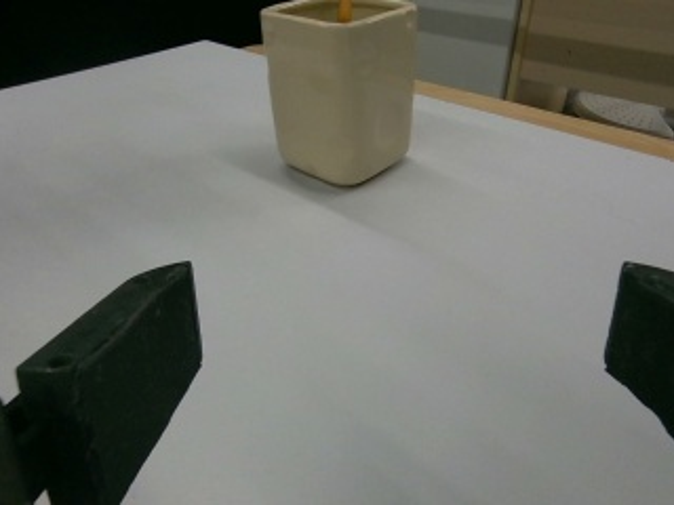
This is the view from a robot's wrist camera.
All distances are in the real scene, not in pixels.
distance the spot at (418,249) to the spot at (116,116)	33.9 cm.
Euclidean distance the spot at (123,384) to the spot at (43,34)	85.6 cm.
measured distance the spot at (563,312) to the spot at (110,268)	24.2 cm.
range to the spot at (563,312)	21.7 cm.
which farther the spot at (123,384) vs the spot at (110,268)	The spot at (110,268).
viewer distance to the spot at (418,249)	26.2 cm.
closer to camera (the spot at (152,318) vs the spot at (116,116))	The spot at (152,318).
